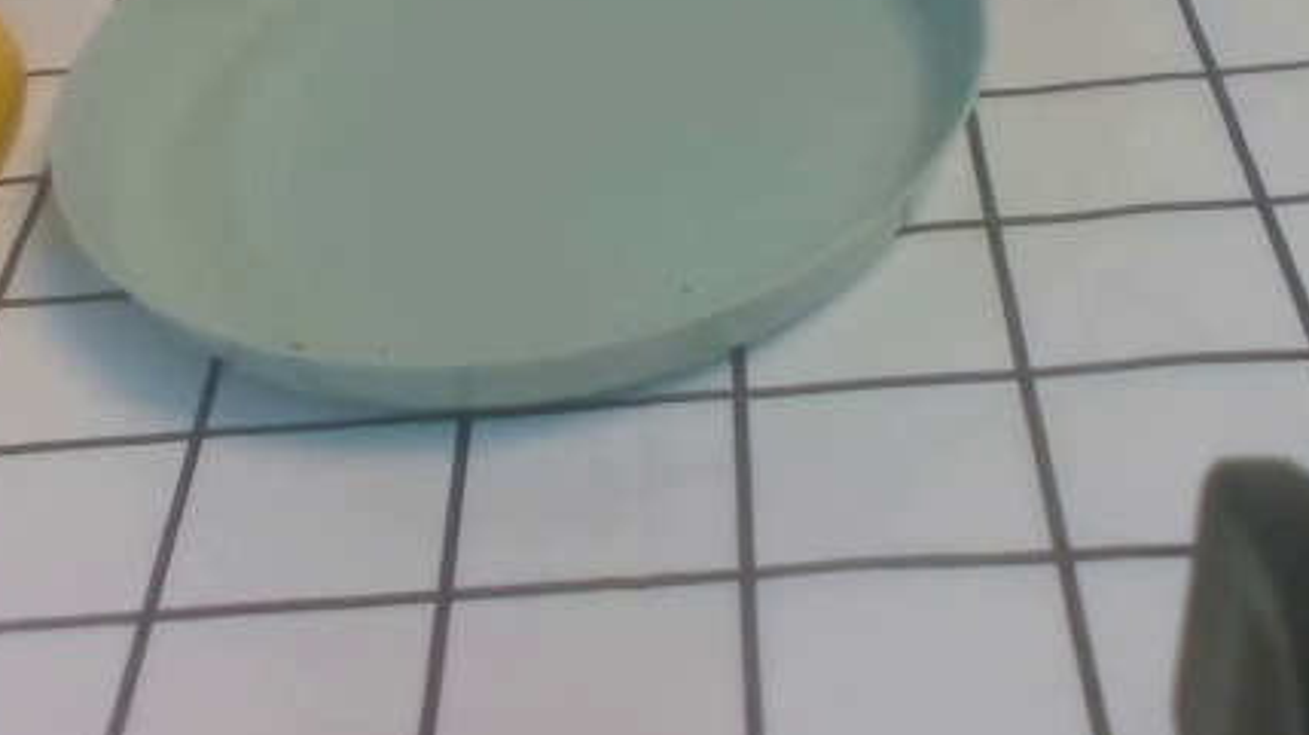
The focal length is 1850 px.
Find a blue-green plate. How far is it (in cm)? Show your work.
Location: (511, 114)
Endpoints: (56, 190), (983, 36)
Size in the image = √((983 - 56)² + (190 - 36)²) = 940 px
True size ≈ 18.6 cm
Depth = focal length · true size / size in the image = 1850 · 18.6 / 940 = 36.6 cm
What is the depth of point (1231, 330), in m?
0.318
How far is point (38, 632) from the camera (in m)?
0.304
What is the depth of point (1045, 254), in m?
0.339
